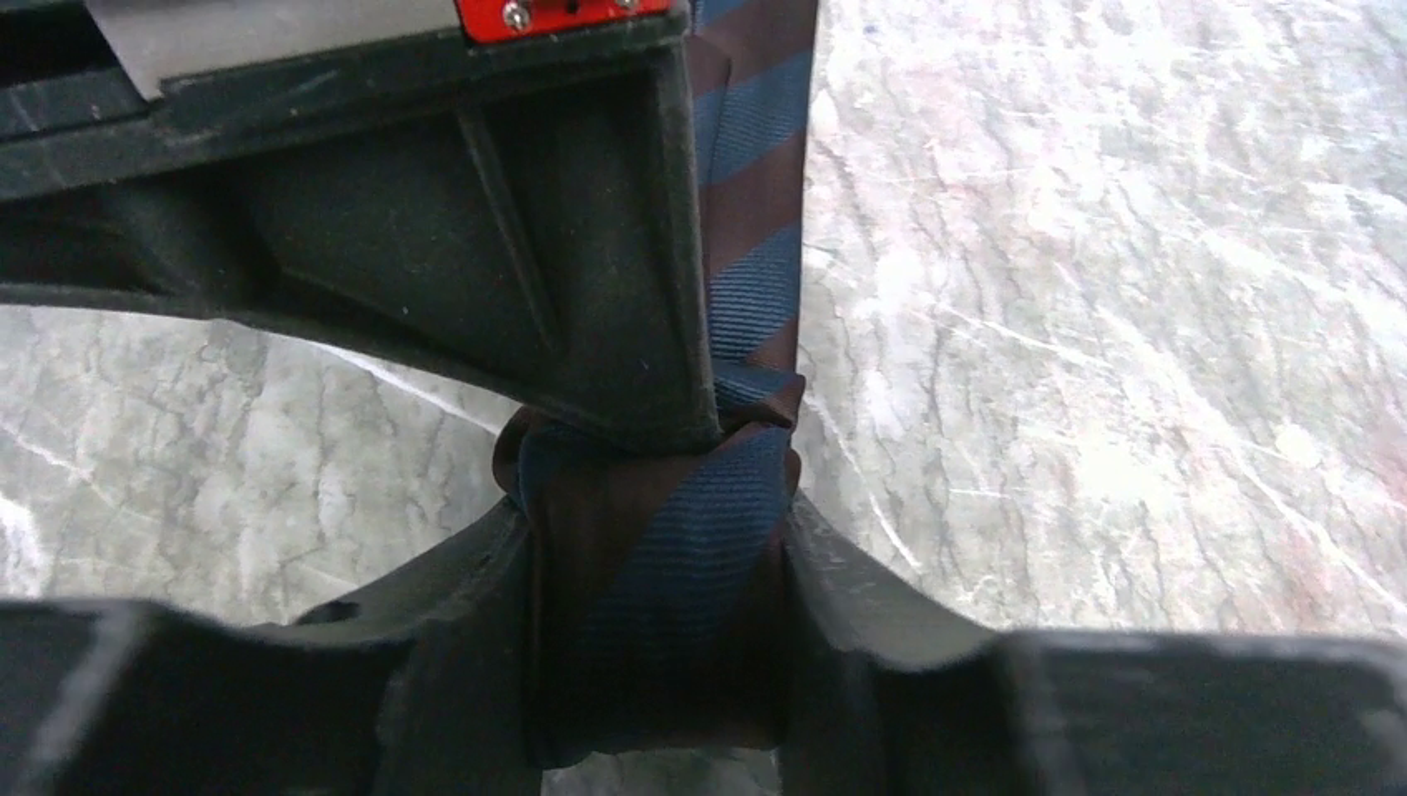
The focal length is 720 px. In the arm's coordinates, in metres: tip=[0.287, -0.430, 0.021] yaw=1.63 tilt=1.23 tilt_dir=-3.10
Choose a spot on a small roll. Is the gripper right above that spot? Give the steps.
Small roll: at (664, 581)
Going straight down, the gripper lands at: (672, 486)
Gap right in the image: about 0.000 m
Gap up in the image: about -0.023 m
Image right, in the arm's axes = (cos(yaw), sin(yaw)) = (cos(1.63), sin(1.63)) = (-0.059, 0.998)
Image up, in the arm's axes = (-sin(yaw), cos(yaw)) = (-0.998, -0.059)
Move = gap right * image right + gap up * image up = 0.000 * (-0.059, 0.998) + (-0.023) * (-0.998, -0.059) = (0.023, 0.001) m
Goal = tip + move = (0.287, -0.430) + (0.023, 0.001) = (0.310, -0.429) m
Length of the move = sqrt(0.023^2 + 0.001^2) = 0.023 m
Lined up (within 0.02 m)? 0.023 >= 0.02, so no
